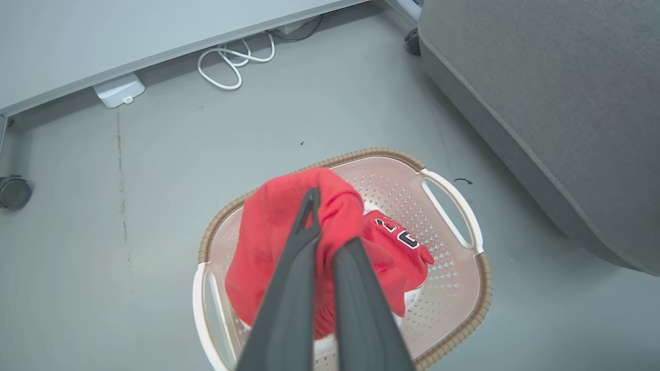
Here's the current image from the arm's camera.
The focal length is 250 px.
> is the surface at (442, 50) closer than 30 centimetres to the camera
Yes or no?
no
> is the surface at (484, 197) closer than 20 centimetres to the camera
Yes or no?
no
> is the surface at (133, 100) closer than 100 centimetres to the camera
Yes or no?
yes
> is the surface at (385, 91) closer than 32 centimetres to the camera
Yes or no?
no
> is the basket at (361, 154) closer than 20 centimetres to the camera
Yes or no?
no
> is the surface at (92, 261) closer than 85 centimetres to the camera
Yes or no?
yes
